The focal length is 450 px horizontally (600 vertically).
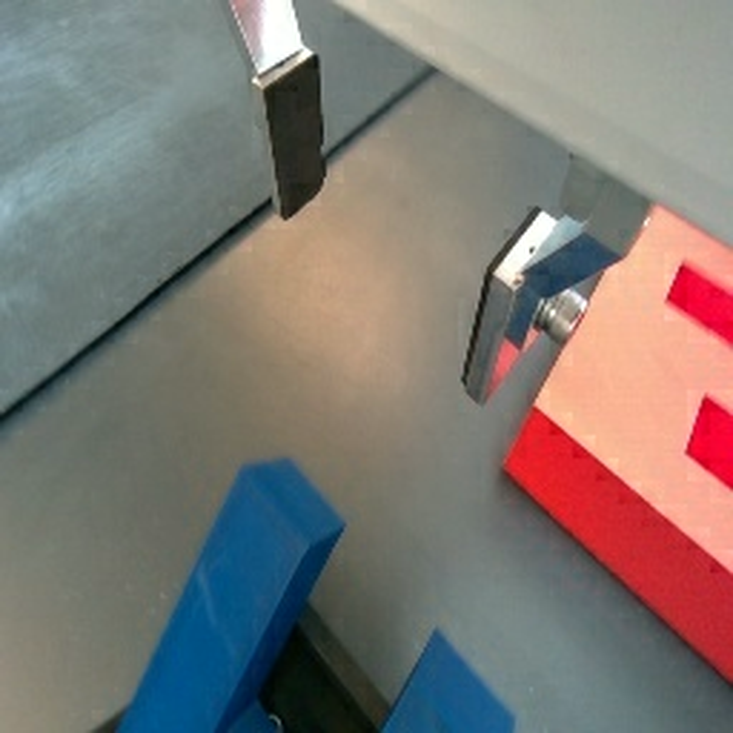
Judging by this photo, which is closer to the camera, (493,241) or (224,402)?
(224,402)

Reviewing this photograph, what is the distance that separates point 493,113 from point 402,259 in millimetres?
180

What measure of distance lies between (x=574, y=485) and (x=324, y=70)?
0.991 feet

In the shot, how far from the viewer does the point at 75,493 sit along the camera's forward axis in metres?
0.231

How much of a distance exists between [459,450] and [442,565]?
0.052 meters

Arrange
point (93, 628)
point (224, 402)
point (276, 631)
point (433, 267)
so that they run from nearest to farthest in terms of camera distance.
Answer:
1. point (276, 631)
2. point (93, 628)
3. point (224, 402)
4. point (433, 267)

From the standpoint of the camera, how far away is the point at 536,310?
113mm

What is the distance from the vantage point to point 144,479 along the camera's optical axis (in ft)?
0.778

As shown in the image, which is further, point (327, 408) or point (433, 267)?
point (433, 267)

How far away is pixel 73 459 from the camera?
0.239m

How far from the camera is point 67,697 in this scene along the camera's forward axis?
0.191 m

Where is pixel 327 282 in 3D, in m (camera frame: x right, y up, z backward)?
(-0.021, 0.043, -0.308)

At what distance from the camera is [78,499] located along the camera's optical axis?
0.230 metres

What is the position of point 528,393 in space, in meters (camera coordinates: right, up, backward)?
(0.106, -0.013, -0.278)

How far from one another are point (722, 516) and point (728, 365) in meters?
0.071

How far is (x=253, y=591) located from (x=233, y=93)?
0.277m

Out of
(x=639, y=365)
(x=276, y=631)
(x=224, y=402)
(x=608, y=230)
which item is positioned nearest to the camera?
(x=608, y=230)

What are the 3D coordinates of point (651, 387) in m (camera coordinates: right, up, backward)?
(0.145, -0.008, -0.219)

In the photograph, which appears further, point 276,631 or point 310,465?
point 310,465

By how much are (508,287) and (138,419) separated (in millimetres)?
220

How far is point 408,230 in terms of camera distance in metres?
0.337

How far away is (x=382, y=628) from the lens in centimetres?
21.2

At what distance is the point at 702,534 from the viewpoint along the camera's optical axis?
186 millimetres
